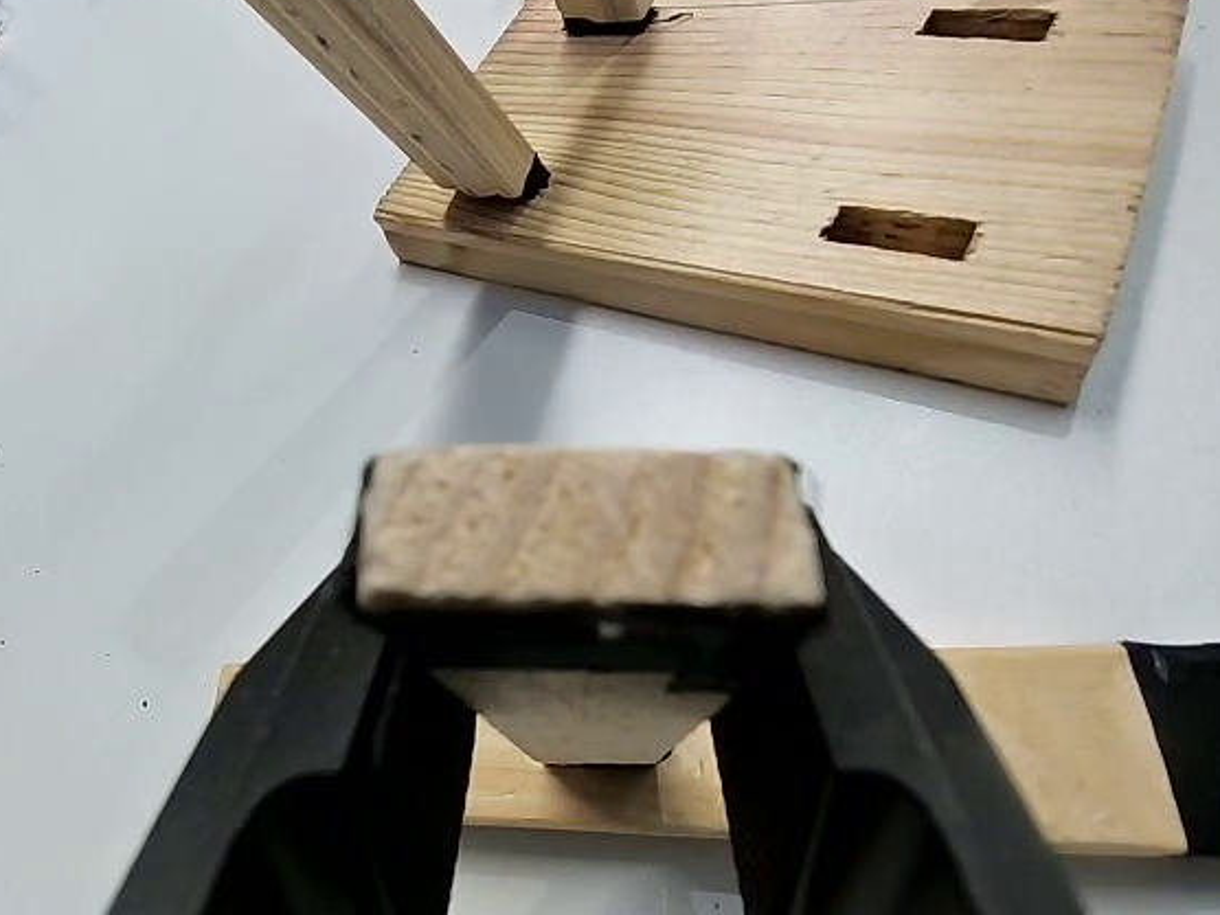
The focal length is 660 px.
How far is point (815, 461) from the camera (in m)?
0.18
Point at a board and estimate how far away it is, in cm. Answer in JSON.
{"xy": [891, 170], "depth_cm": 19.0}
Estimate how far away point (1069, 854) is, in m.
0.13
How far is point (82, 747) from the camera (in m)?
0.20
